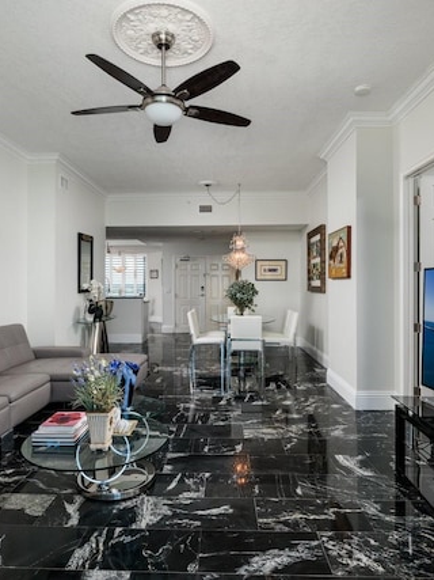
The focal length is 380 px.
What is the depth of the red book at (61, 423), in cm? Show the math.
Edge pixels: (39, 426), (85, 426)
Physical size ≈ 27.1 cm
Apparent size = 85 - 39 = 46 px
Depth = focal length * physical size / apparent size = 380 * 27.1 / 46 = 223.9 cm
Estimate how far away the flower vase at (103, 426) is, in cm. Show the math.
Edge pixels: (104, 412), (104, 451)
Physical size ≈ 21.0 cm
Apparent size = 451 - 412 = 39 px
Depth = focal length * physical size / apparent size = 380 * 21.0 / 39 = 204.6 cm
